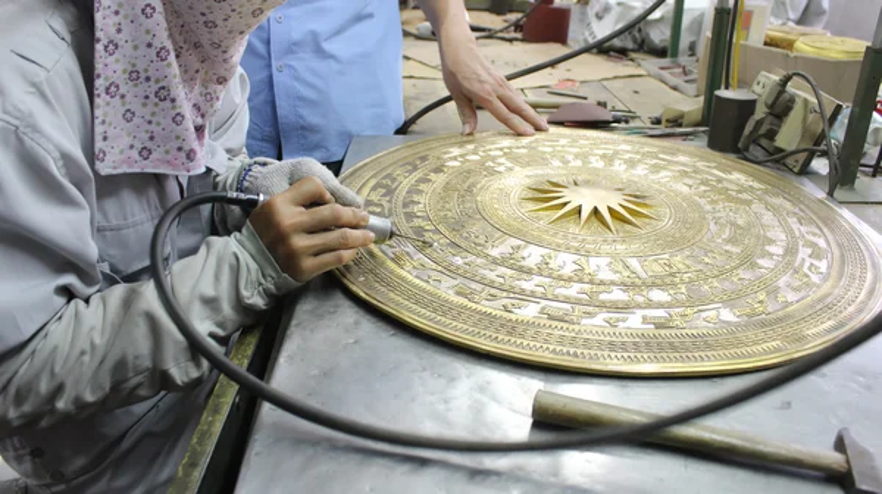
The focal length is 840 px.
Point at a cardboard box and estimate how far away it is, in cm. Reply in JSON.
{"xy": [788, 62], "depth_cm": 154.0}
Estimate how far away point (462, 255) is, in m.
0.91
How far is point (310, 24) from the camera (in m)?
1.44
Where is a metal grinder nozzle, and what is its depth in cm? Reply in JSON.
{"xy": [387, 231], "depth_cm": 91.3}
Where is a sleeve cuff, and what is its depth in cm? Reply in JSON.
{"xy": [265, 263], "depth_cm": 84.1}
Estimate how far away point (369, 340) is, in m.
0.80
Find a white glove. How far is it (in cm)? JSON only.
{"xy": [274, 184], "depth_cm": 102.6}
